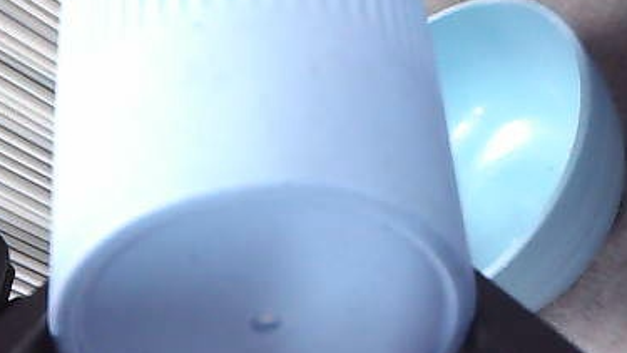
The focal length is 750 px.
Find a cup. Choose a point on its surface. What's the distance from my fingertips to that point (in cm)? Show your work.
Where the fingertips would meet: pixel (265, 285), depth ≈ 12.3 cm
Cup: pixel (246, 92), depth ≈ 8.7 cm
Forward = object depth - fingertip depth = 8.7 - 12.3 = -3.6 cm
Right of the fingertips ≈ -0.2 cm
Down from the fingertips ≈ -3.1 cm
Distance = √(forward² + right² + down²) = √((-3.6)² + (-0.2)² + (-3.1)²) = 4.8 cm
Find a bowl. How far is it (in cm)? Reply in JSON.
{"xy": [530, 139], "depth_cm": 27.7}
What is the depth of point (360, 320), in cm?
9.5
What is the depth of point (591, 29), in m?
0.299
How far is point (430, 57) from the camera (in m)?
0.109
